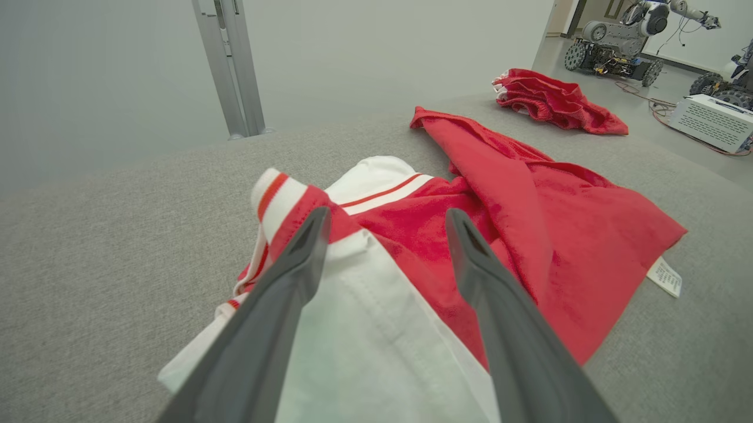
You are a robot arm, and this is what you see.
* **range to the garment at (579, 235):** 23 cm
* **the red cloth at (553, 98) physical width:** 6 cm
* **longest extent of the red cloth at (553, 98):** 20 cm
* **3D distance between the red cloth at (553, 98) and the garment at (579, 235):** 26 cm
